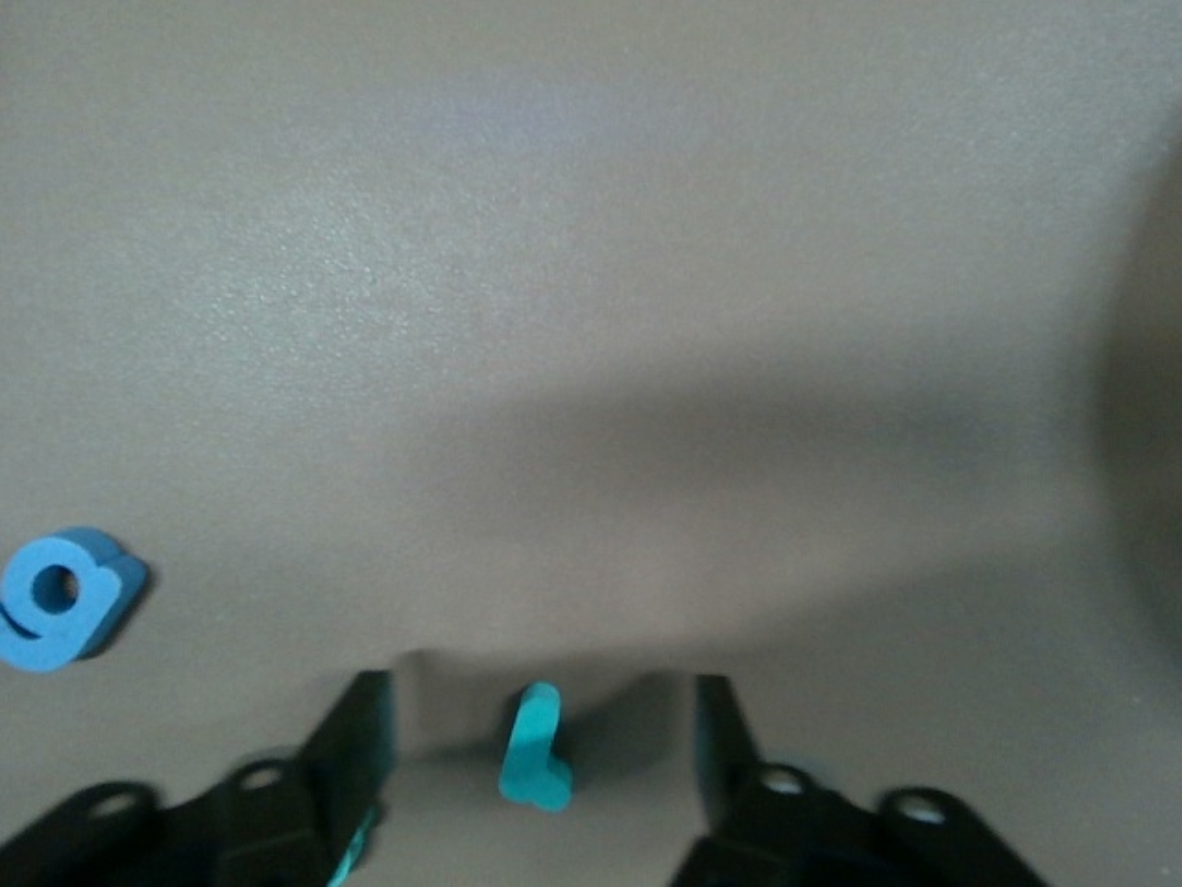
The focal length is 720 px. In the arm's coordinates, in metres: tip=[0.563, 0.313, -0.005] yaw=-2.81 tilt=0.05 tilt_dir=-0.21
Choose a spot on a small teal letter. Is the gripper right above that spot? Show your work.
Small teal letter: at (534, 751)
Going straight down, the gripper lands at: (548, 706)
Error right in the image ≈ -0.003 m
Error up in the image ≈ -0.008 m
Image right, in the arm's axes = (cos(yaw), sin(yaw)) = (cos(-2.81), sin(-2.81)) = (-0.946, -0.326)
Image up, in the arm's axes = (-sin(yaw), cos(yaw)) = (0.326, -0.946)
Move = error right × image right + error up × image up = -0.003 × (-0.946, -0.326) + (-0.008) × (0.326, -0.946) = (0.000, 0.009) m
Target = tip + move = (0.563, 0.313) + (0.000, 0.009) = (0.563, 0.322) m
Distance to move = √(0.000² + 0.009²) = 0.009 m
Lined up (within 0.02 m)? 0.009 < 0.02, so yes
